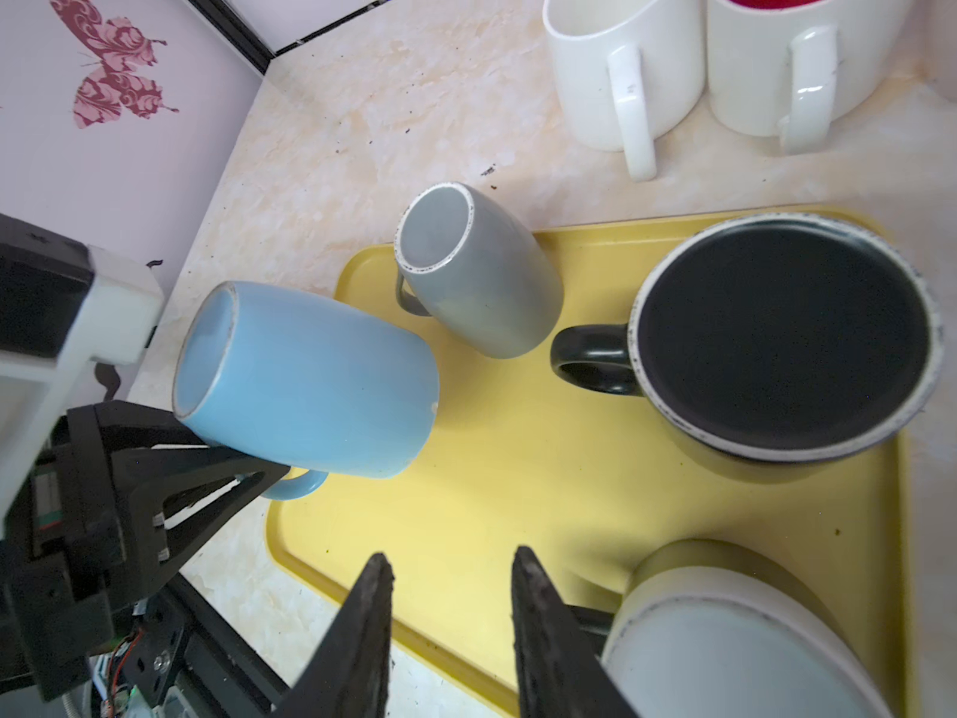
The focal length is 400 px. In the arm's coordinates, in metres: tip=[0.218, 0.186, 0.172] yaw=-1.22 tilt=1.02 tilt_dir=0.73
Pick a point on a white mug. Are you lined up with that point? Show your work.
White mug: at (797, 55)
Going straight down, the gripper lands at: (606, 564)
Error right in the image ≈ 0.133 m
Error up in the image ≈ 0.196 m
Image right, in the arm's axes = (cos(yaw), sin(yaw)) = (cos(-1.22), sin(-1.22)) = (0.344, -0.939)
Image up, in the arm's axes = (-sin(yaw), cos(yaw)) = (0.939, 0.344)
Move = error right · image right + error up · image up = 0.133 · (0.344, -0.939) + 0.196 · (0.939, 0.344) = (0.230, -0.057) m
New position = tip + move = (0.218, 0.186) + (0.230, -0.057) = (0.448, 0.129) m
Length of the move = √(0.230² + (-0.057)²) = 0.237 m
Lined up (within 0.02 m)? 0.237 ≥ 0.02, so no
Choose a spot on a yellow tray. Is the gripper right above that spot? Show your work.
Yellow tray: at (554, 467)
Going straight down, the gripper lands at: (606, 564)
Error right in the image ≈ -0.022 m
Error up in the image ≈ 0.050 m
Image right, in the arm's axes = (cos(yaw), sin(yaw)) = (cos(-1.22), sin(-1.22)) = (0.344, -0.939)
Image up, in the arm's axes = (-sin(yaw), cos(yaw)) = (0.939, 0.344)
Move = error right · image right + error up · image up = -0.022 · (0.344, -0.939) + 0.050 · (0.939, 0.344) = (0.039, 0.038) m
New position = tip + move = (0.218, 0.186) + (0.039, 0.038) = (0.257, 0.224) m
Length of the move = √(0.039² + 0.038²) = 0.054 m
Lined up (within 0.02 m)? 0.054 ≥ 0.02, so no
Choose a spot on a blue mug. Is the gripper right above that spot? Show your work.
Blue mug: at (307, 385)
Going straight down, the gripper lands at: (606, 564)
Error right in the image ≈ -0.075 m
Error up in the image ≈ 0.063 m
Image right, in the arm's axes = (cos(yaw), sin(yaw)) = (cos(-1.22), sin(-1.22)) = (0.344, -0.939)
Image up, in the arm's axes = (-sin(yaw), cos(yaw)) = (0.939, 0.344)
Move = error right · image right + error up · image up = -0.075 · (0.344, -0.939) + 0.063 · (0.939, 0.344) = (0.033, 0.092) m
New position = tip + move = (0.218, 0.186) + (0.033, 0.092) = (0.251, 0.278) m
Length of the move = √(0.033² + 0.092²) = 0.098 m
Lined up (within 0.02 m)? 0.098 ≥ 0.02, so no
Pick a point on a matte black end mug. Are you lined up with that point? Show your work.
Matte black end mug: at (777, 342)
Going straight down, the gripper lands at: (606, 564)
Error right in the image ≈ 0.085 m
Error up in the image ≈ 0.063 m
Image right, in the arm's axes = (cos(yaw), sin(yaw)) = (cos(-1.22), sin(-1.22)) = (0.344, -0.939)
Image up, in the arm's axes = (-sin(yaw), cos(yaw)) = (0.939, 0.344)
Move = error right · image right + error up · image up = 0.085 · (0.344, -0.939) + 0.063 · (0.939, 0.344) = (0.088, -0.058) m
New position = tip + move = (0.218, 0.186) + (0.088, -0.058) = (0.306, 0.128) m
Length of the move = √(0.088² + (-0.058)²) = 0.105 m
Lined up (within 0.02 m)? 0.105 ≥ 0.02, so no
